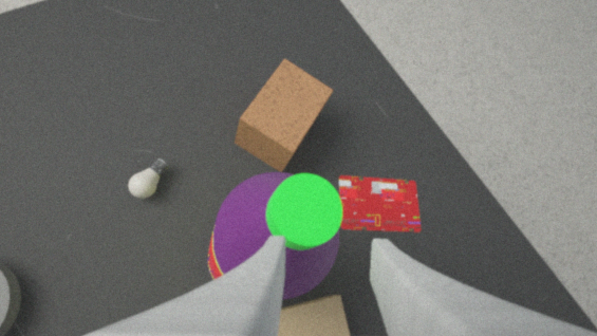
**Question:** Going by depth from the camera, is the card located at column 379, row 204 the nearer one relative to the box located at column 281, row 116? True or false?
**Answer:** False.

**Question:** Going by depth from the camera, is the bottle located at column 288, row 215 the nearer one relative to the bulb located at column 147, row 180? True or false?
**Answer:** True.

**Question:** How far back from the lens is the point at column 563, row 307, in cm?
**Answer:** ~40 cm.

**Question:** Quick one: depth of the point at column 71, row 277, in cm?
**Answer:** ~30 cm.

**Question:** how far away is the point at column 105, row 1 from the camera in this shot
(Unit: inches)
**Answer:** ~15 in.

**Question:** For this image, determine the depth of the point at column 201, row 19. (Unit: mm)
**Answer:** ~402 mm.

